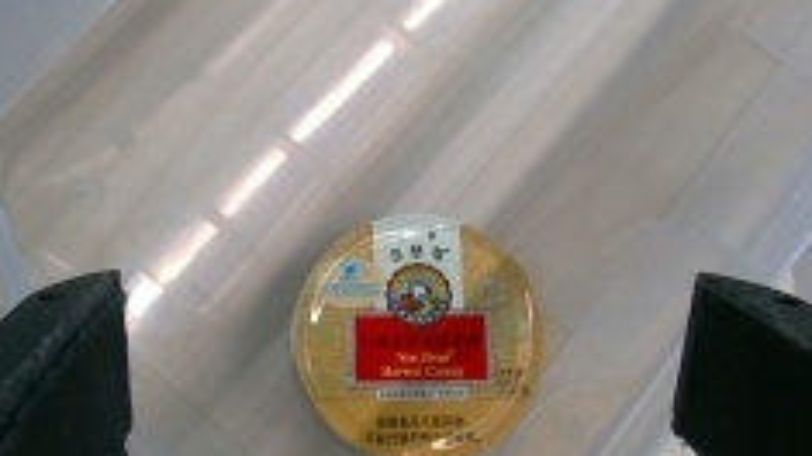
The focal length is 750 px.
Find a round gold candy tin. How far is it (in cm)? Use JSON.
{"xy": [416, 326], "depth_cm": 20.6}
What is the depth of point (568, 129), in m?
0.247
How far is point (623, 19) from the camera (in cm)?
25.5
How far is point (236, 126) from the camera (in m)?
0.246
